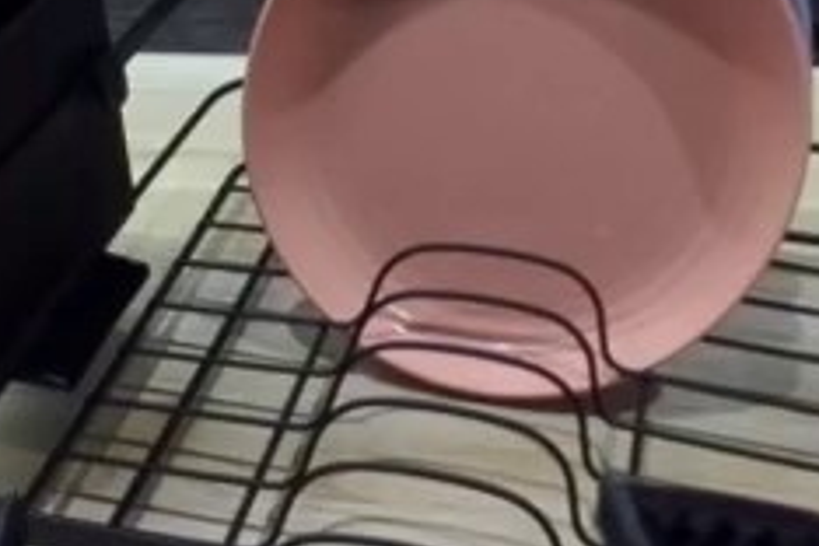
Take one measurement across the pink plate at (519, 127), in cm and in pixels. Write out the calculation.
True size ≈ 17.3 cm
Edges: (243, 94), (810, 94)
Size in the image = 810 - 243 = 567 px
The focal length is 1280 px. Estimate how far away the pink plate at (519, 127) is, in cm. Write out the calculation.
Depth = focal length × true size / size in the image = 1280 × 17.3 / 567 = 39.1 cm
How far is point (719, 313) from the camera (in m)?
0.401
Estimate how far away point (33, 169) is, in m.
0.389
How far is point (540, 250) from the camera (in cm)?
42.1
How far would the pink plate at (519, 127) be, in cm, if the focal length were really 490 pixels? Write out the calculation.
Depth = focal length × true size / size in the image = 490 × 17.3 / 567 = 15.0 cm
